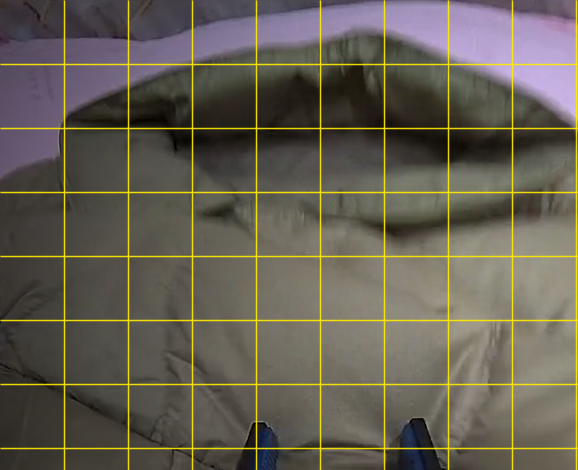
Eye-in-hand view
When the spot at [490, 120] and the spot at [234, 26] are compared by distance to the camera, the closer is the spot at [490, 120].
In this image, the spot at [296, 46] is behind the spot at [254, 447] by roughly 14.2 centimetres.
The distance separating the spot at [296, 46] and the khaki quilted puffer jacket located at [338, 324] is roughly 16.7 centimetres.
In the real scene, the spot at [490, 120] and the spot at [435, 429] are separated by 13.5 centimetres, point to point.
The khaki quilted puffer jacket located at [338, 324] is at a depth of 12.2 centimetres.
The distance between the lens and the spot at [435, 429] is 10.6 centimetres.
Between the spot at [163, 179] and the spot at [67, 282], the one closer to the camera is the spot at [67, 282].
